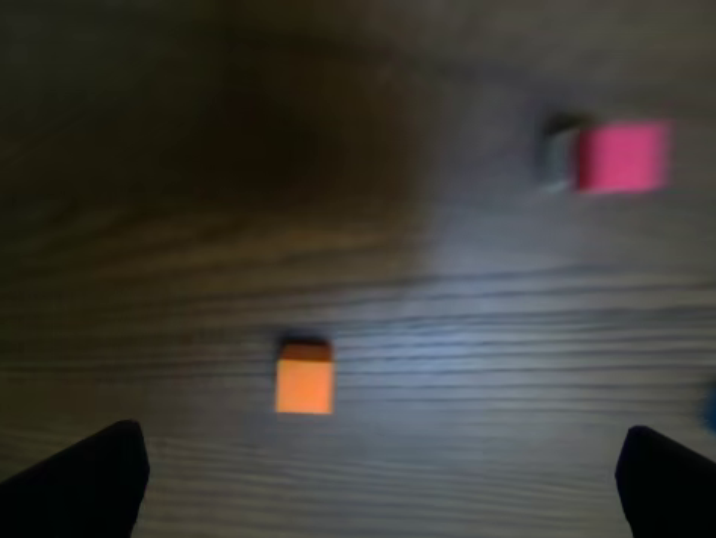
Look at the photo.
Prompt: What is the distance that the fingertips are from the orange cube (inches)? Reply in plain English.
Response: Distance from the claw tips to the orange cube is estimated at 5.5 inches.

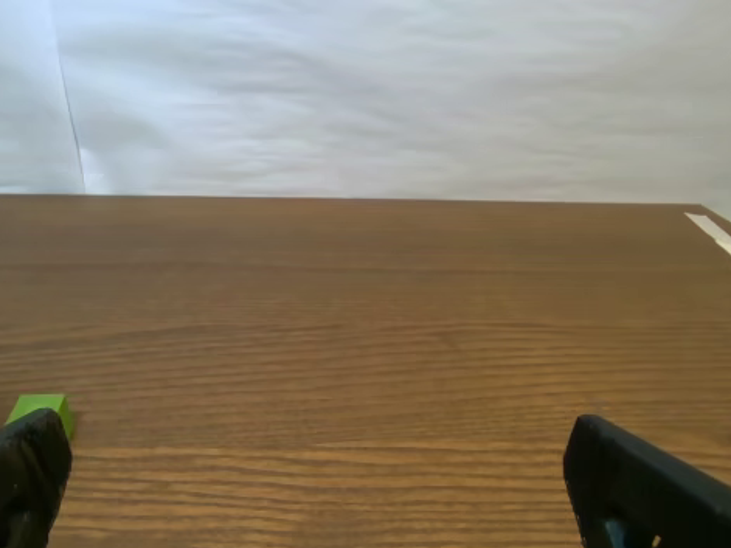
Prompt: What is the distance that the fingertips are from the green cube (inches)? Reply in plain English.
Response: Distance from the claw tips to the green cube is estimated at 10.4 inches.

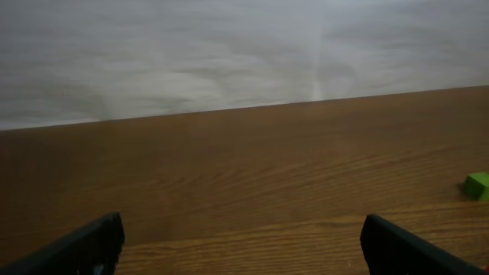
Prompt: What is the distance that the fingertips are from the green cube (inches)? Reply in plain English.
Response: Distance from the claw tips to the green cube is estimated at 15.5 inches.

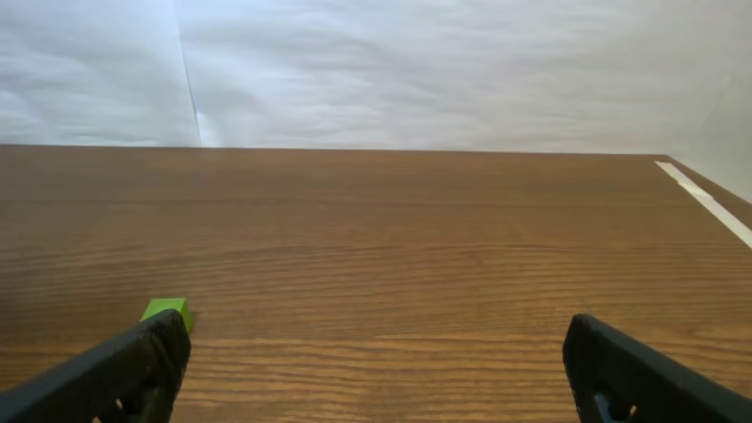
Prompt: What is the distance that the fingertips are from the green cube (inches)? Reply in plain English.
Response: Distance from the claw tips to the green cube is estimated at 10.5 inches.

